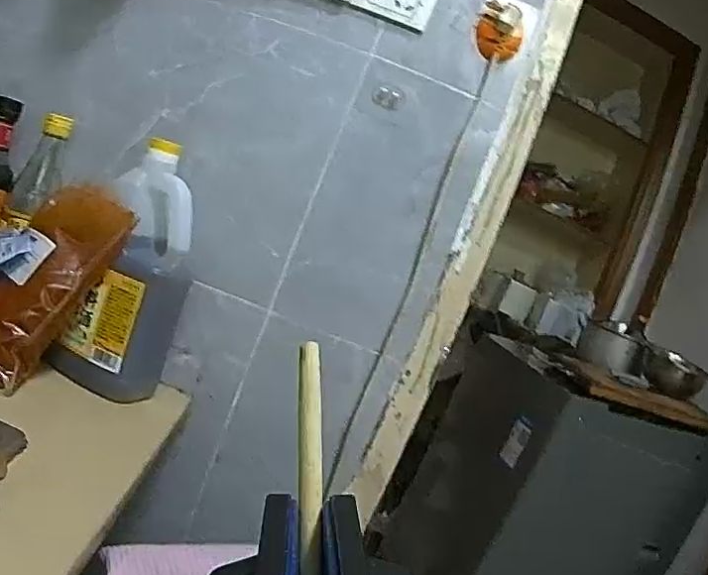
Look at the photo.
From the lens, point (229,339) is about 65.5 centimetres away.
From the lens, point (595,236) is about 201.3 centimetres away.
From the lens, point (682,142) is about 184.8 centimetres away.
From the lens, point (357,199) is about 64.6 centimetres away.
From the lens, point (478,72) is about 63.5 centimetres away.
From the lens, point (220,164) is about 63.2 centimetres away.
